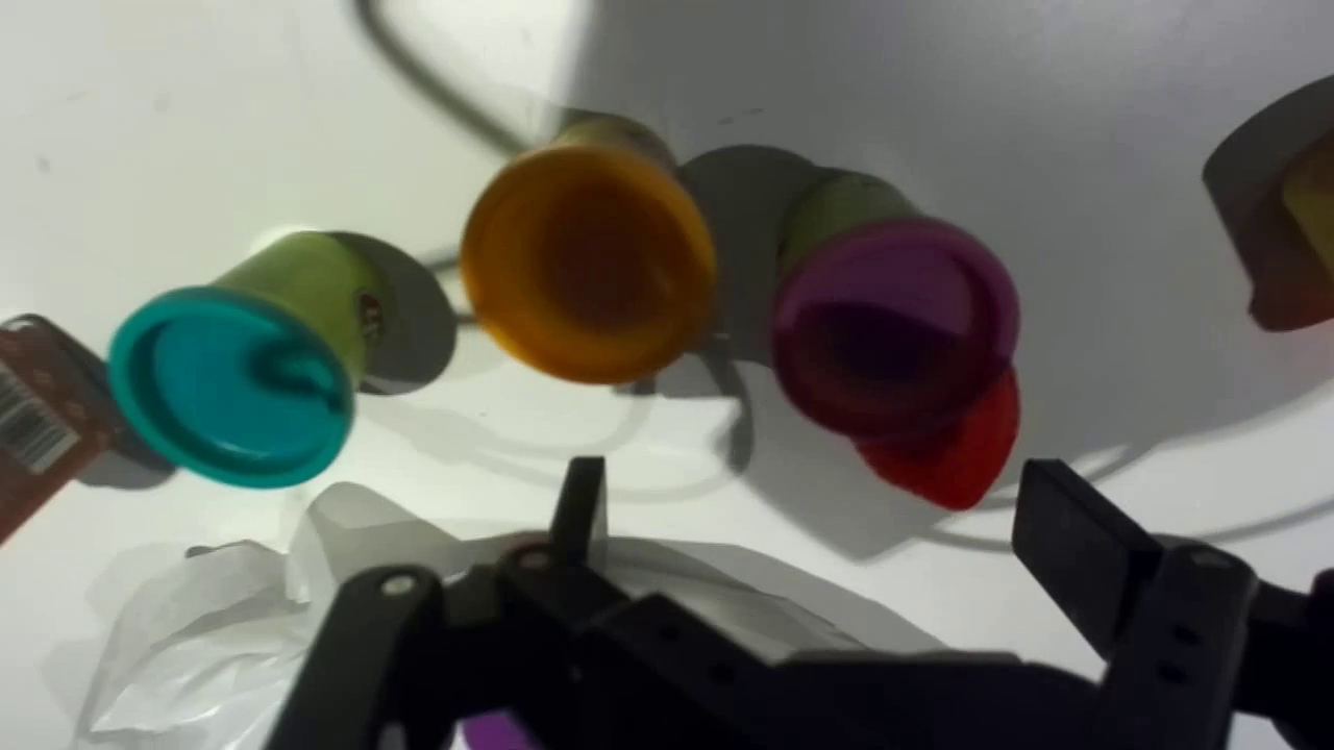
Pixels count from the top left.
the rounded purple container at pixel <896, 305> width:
4.8 centimetres.
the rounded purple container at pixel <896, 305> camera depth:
15.2 centimetres.
